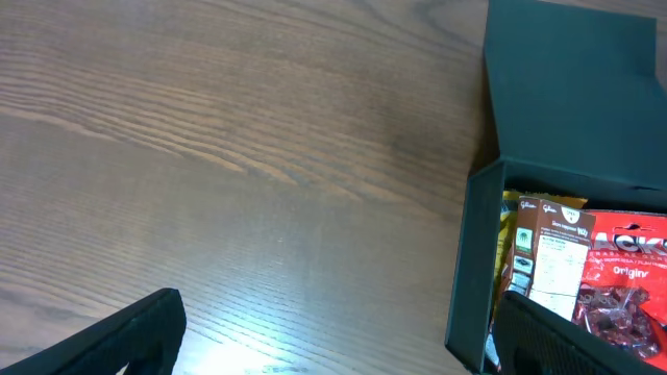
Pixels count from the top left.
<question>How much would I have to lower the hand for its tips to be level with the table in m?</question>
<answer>0.272</answer>
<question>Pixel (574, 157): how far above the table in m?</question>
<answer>0.075</answer>
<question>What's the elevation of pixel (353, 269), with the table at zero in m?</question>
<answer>0.000</answer>
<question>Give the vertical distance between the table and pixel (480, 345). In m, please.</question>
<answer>0.083</answer>
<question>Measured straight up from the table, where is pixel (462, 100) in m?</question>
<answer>0.000</answer>
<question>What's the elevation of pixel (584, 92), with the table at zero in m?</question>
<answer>0.028</answer>
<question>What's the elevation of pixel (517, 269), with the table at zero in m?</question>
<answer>0.073</answer>
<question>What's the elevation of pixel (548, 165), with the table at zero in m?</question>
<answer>0.081</answer>
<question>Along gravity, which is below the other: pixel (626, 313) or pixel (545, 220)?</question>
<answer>pixel (626, 313)</answer>
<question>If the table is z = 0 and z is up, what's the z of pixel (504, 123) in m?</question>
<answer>0.064</answer>
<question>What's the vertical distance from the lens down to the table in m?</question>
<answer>0.372</answer>
